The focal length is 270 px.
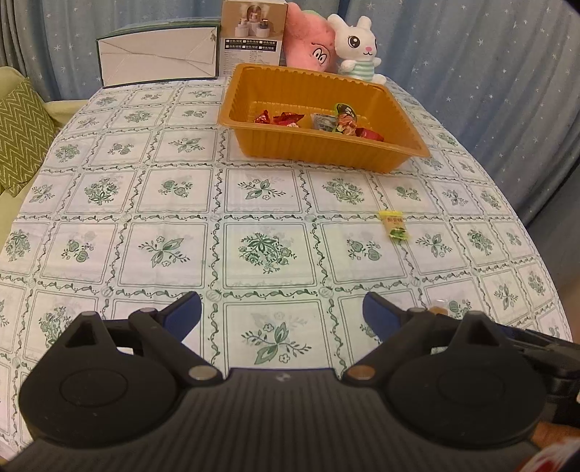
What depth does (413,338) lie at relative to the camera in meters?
0.073

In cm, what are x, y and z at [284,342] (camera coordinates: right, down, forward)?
(0.1, 9.0, 20.3)

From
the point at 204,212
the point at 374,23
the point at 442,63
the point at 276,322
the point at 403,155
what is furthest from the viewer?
the point at 442,63

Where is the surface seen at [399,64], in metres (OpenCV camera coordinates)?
(0.382, -0.540, 0.704)

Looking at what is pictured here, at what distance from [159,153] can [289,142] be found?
0.174 metres

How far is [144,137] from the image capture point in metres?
0.343

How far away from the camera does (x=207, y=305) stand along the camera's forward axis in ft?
0.700

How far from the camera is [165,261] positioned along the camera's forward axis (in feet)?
0.762

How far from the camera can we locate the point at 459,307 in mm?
238

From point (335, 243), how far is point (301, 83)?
0.298m

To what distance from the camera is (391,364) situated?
62 millimetres

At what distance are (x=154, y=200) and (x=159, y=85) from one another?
34.5 centimetres

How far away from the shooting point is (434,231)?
0.997 feet

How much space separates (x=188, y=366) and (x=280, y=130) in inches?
10.29

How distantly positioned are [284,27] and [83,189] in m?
0.504

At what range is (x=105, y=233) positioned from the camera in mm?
239

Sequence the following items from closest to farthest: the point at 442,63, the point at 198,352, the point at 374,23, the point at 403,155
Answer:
1. the point at 198,352
2. the point at 403,155
3. the point at 374,23
4. the point at 442,63

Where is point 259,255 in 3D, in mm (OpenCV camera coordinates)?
(-21, 24, 252)

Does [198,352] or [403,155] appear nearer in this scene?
[198,352]

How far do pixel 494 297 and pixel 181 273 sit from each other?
355 millimetres

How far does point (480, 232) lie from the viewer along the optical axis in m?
0.318

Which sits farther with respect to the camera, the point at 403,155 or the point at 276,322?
the point at 403,155

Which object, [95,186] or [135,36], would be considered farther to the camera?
[135,36]
